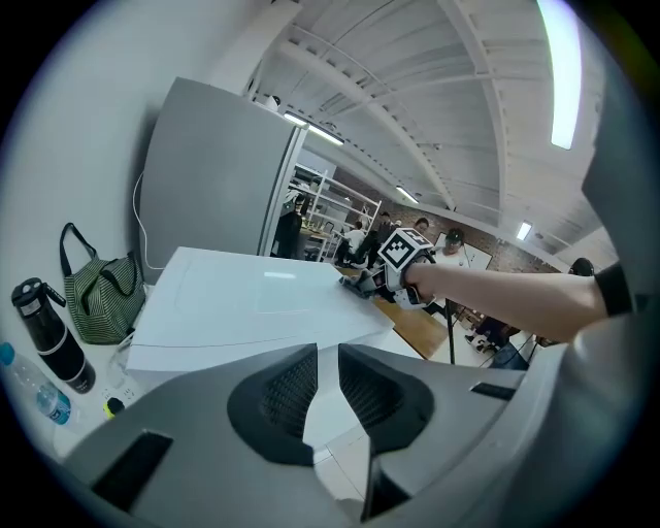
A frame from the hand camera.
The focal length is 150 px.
Question: If you stretched a string from the point at column 351, row 290 straight to the point at column 393, row 240, how long would it be in m? Return JSON.
Answer: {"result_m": 0.147}

Question: If you stretched a string from the point at column 373, row 275 straight to the point at column 251, row 351, how long would it be in m? Return JSON.
Answer: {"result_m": 0.280}

Question: If you stretched a string from the point at column 261, row 254 straight to the point at column 339, row 340, how long would it be in m? Return JSON.
Answer: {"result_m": 0.607}

Question: Between the point at column 351, row 290 and the point at column 251, row 351, what's closest to the camera? Return JSON.
Answer: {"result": "point at column 251, row 351"}

Question: Say whether the point at column 339, row 340 is located less than 0.09 m from the camera that shot this. Return JSON.
Answer: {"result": false}

Question: Could you estimate how far the point at column 393, row 240 is from the camera in m? Return JSON.
Answer: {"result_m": 0.309}

Question: Work out which of the point at column 261, row 254 and the point at column 373, row 275 is closer to the camera. Return JSON.
Answer: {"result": "point at column 373, row 275"}

